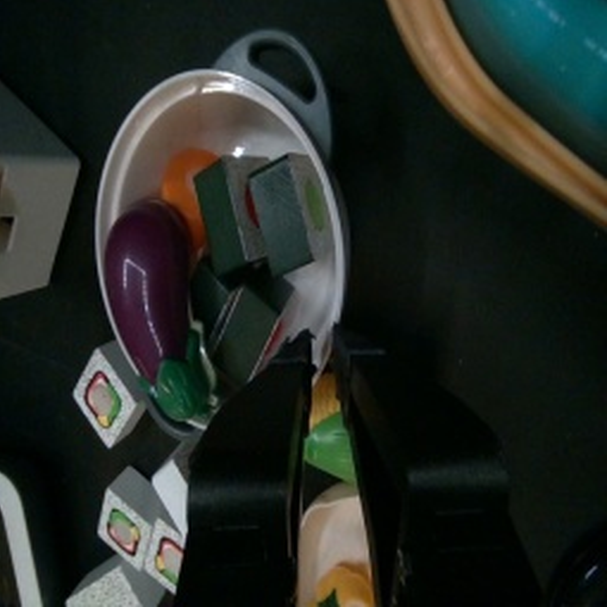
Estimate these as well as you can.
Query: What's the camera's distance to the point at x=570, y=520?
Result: Around 17.5 cm.
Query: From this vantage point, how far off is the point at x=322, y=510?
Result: Around 19.9 cm.
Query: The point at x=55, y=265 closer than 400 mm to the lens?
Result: yes
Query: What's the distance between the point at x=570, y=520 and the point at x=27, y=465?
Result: Roughly 33.4 cm in a straight line.
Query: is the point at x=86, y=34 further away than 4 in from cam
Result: yes
